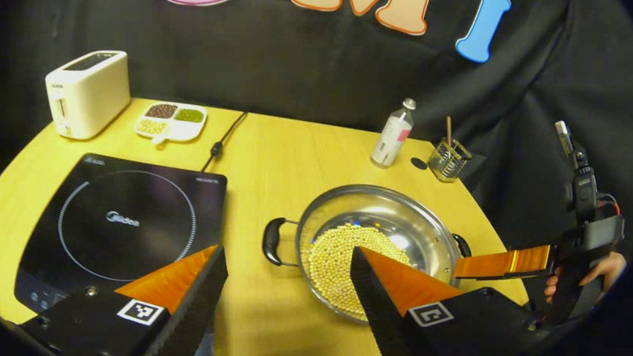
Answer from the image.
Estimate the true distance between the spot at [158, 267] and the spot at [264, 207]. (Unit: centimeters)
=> 22.0 centimeters
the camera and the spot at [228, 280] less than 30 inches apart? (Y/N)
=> Y
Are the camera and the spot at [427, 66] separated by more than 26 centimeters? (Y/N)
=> Y
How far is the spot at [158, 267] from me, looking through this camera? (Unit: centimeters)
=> 22.8 centimeters
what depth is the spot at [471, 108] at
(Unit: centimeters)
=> 65.3 centimeters
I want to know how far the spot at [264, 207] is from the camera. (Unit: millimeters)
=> 420 millimeters
